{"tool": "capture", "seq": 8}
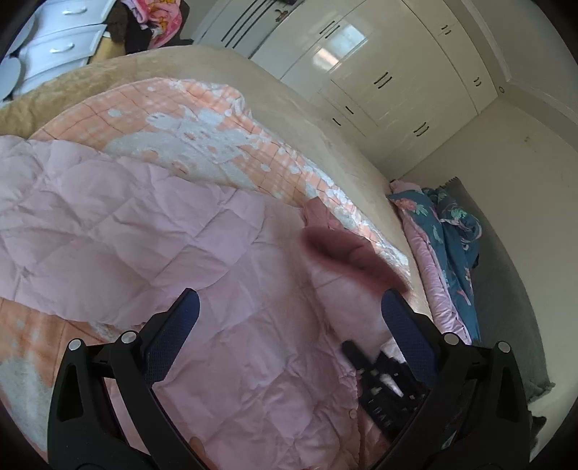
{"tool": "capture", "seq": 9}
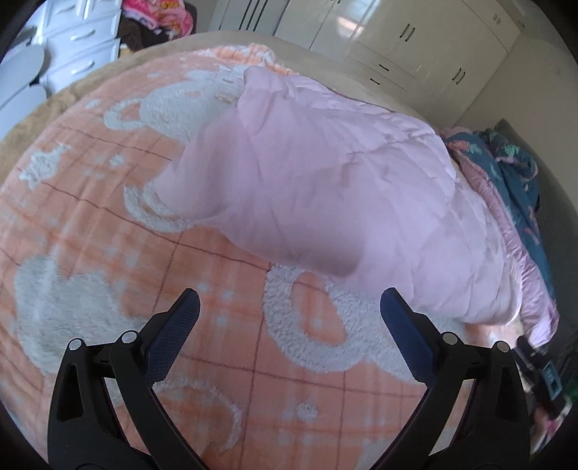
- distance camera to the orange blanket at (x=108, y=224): 0.133 m
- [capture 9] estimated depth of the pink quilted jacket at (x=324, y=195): 0.142 m
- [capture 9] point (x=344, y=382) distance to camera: 0.145 m
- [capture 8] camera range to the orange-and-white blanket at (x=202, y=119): 0.379 m
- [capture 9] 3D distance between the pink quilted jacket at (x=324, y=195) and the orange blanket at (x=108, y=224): 0.167 m
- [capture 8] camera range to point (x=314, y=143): 0.815 m
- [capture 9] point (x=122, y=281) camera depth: 0.120 m
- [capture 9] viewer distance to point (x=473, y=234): 0.165 m
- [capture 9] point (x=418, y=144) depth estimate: 0.193 m
